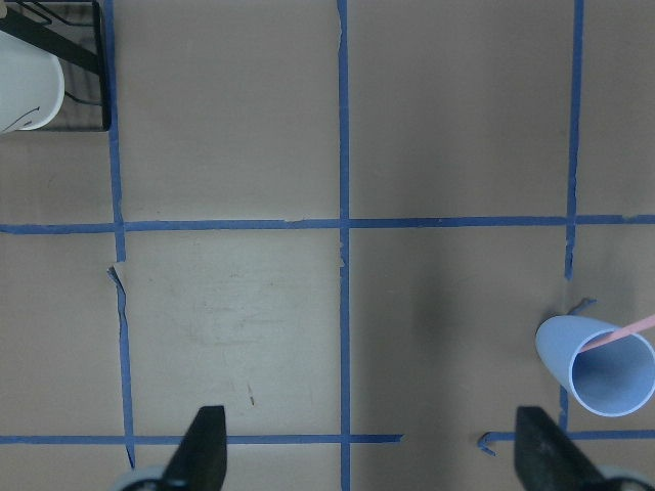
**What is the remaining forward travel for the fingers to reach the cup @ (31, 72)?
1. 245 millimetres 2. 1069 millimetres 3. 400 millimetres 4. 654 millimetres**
1

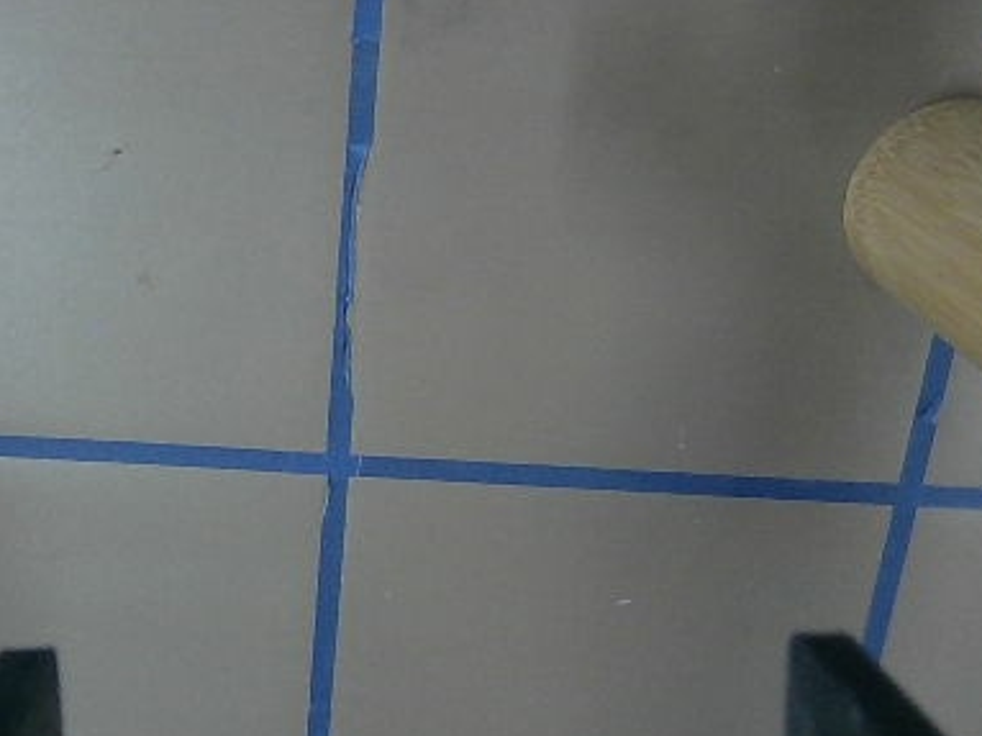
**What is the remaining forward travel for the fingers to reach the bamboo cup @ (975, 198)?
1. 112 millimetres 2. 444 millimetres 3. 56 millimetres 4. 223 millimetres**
4

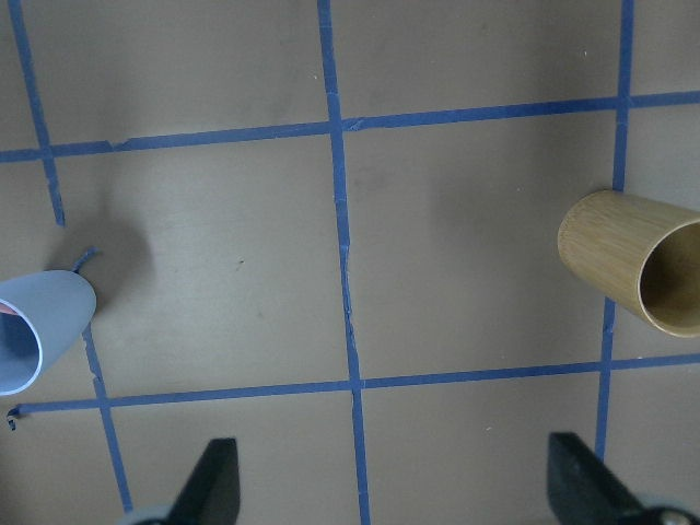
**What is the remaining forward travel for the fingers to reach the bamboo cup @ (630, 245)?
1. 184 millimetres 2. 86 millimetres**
1

